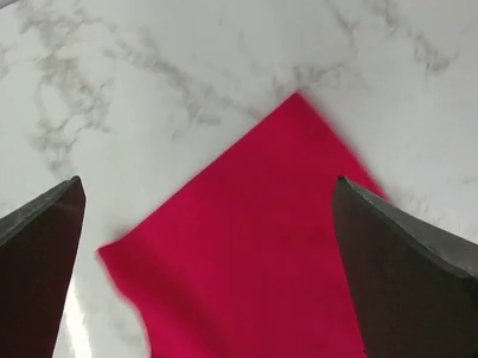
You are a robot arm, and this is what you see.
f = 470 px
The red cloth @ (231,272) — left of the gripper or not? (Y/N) N
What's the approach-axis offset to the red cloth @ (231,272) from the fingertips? The red cloth @ (231,272) is 31 millimeters ahead.
